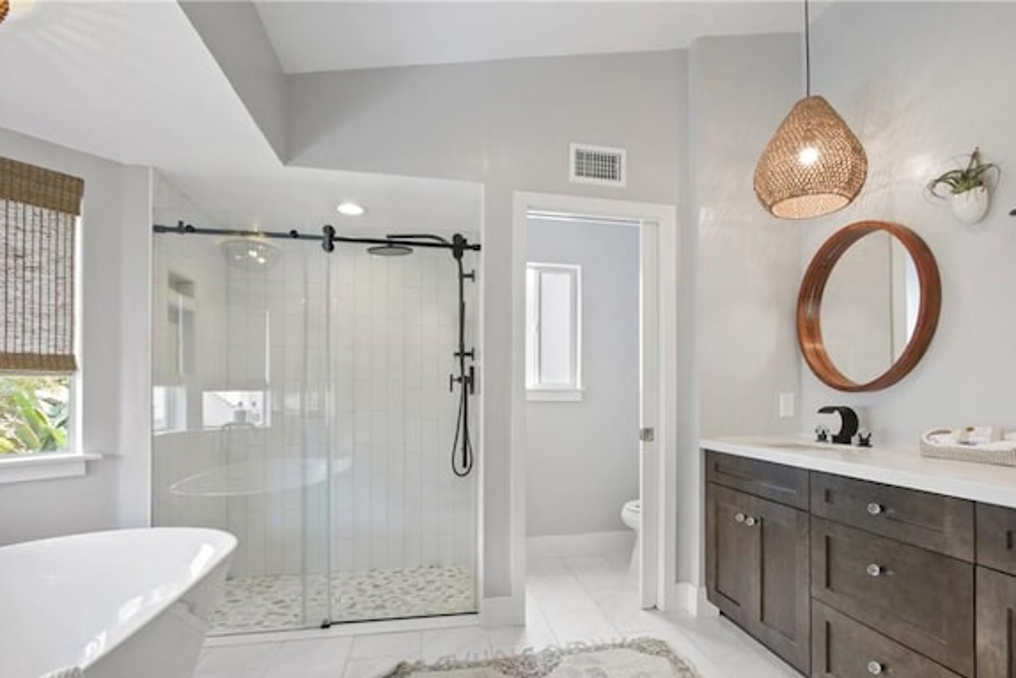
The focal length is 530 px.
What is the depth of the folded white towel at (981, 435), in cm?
185.3
